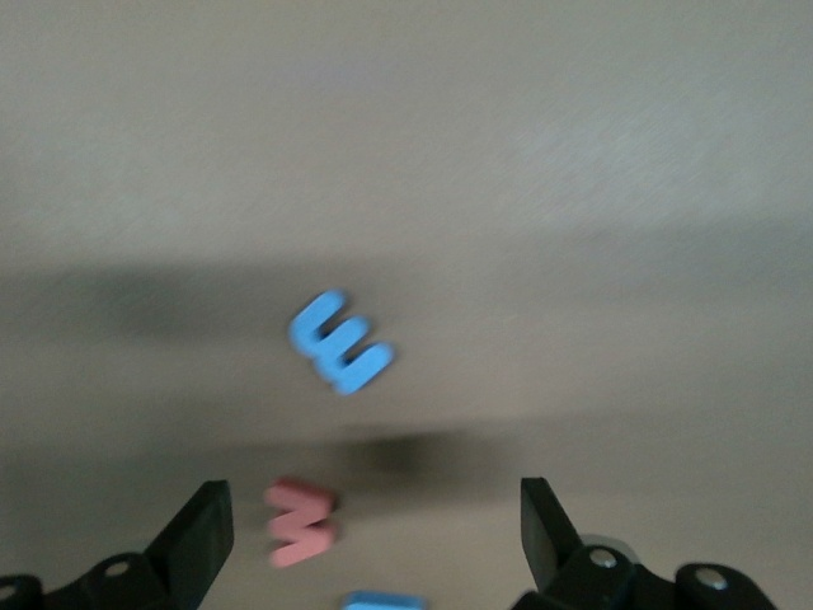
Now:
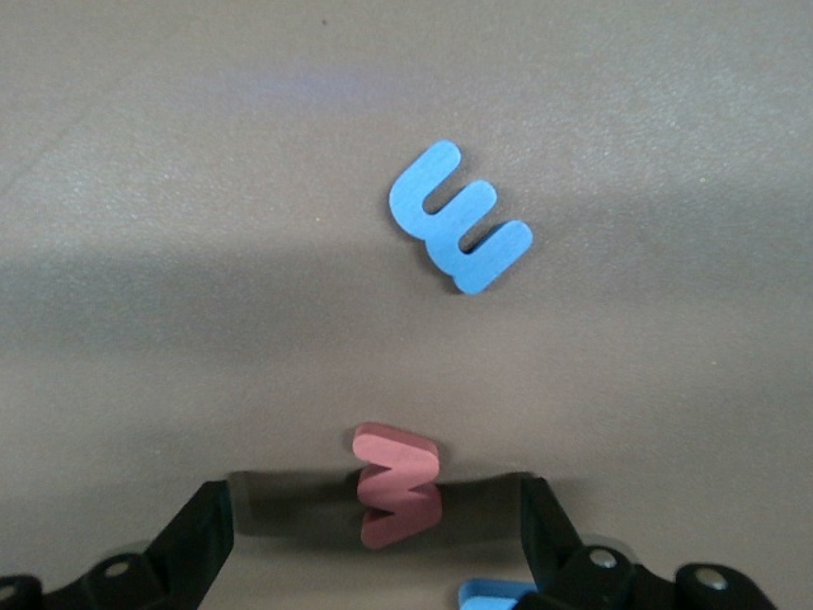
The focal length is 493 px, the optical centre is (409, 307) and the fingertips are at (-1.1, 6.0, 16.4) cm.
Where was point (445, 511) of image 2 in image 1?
[336, 541]
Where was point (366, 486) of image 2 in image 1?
[275, 522]
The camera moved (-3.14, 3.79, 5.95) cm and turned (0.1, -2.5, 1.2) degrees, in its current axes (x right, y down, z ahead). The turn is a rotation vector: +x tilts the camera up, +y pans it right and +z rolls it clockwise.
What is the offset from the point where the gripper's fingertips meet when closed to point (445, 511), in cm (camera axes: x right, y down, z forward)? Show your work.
Match in image 1: (336, 541)
Lens distortion: small
With the camera's turn undone = (336, 541) rotated by (-0.1, 2.5, -1.2) degrees = (363, 542)
Parallax in x = 363 − 445 = -82 px
Pixels from centre = 363 − 409 = -46 px
Depth = (focal length × move right − pixels from centre × move ahead) ÷ parallax = (493 × (-3.14) − (-46) × 5.95) ÷ (-82) = (-1548.02 − (-273.7)) ÷ (-82) = -1274.32 ÷ (-82) = 15.5 cm
Right of the camera = (x − centre x) × depth ÷ focal length = (445 − 409) × 15.5 ÷ 493 = 1.1 cm
Down from the camera = (y − centre y) × depth ÷ focal length = (511 − 307) × 15.5 ÷ 493 = 6.4 cm
Offset = (right, down, depth) − fingertips = (1.1, 6.4, 15.5) − (-1.1, 6.0, 16.4) = (2.2, 0.4, -0.9) cm
Would closing now pinch that exact spot? maybe
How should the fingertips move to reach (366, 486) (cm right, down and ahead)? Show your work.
Match in image 1: (275, 522)
Lens distortion: small
With the camera's turn undone = (275, 522) rotated by (-0.1, 2.5, -1.2) degrees = (302, 523)
Parallax in x = 302 − 366 = -64 px
Pixels from centre = 302 − 409 = -107 px
Depth = (focal length × move right − pixels from centre × move ahead) ÷ parallax = (493 × (-3.14) − (-107) × 5.95) ÷ (-64) = (-1548.02 − (-636.65)) ÷ (-64) = -911.37 ÷ (-64) = 14.2 cm
Right of the camera = (x − centre x) × depth ÷ focal length = (366 − 409) × 14.2 ÷ 493 = -1.2 cm
Down from the camera = (y − centre y) × depth ÷ focal length = (486 − 307) × 14.2 ÷ 493 = 5.2 cm
Offset = (right, down, depth) − fingertips = (-1.2, 5.2, 14.2) − (-1.1, 6.0, 16.4) = (-0.1, -0.8, -2.2) cm
Would closing now pinch that exact spot? yes
